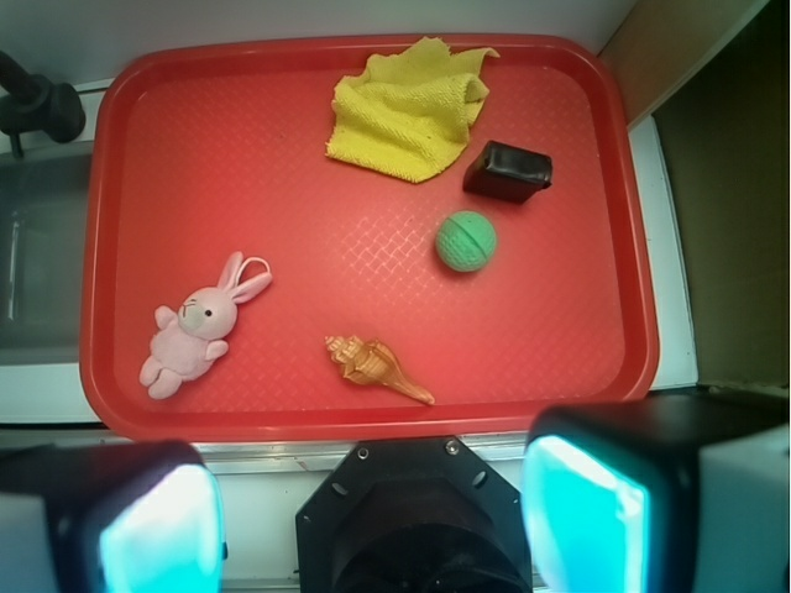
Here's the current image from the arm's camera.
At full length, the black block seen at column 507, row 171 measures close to 2.3 inches.
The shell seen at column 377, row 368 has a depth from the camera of 10.5 inches.
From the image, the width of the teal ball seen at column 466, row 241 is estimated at 1.6 inches.
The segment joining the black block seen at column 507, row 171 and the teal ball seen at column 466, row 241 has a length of 2.3 inches.
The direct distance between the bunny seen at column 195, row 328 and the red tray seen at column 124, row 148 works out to 6.3 inches.
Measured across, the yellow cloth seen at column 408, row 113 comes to 4.2 inches.
